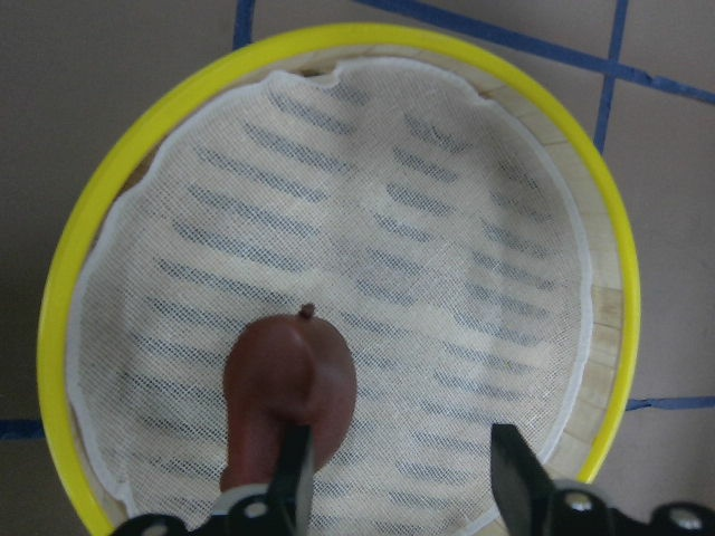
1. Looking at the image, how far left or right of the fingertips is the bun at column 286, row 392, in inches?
left by 1.4
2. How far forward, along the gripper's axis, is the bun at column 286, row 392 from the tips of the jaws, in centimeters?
0.7
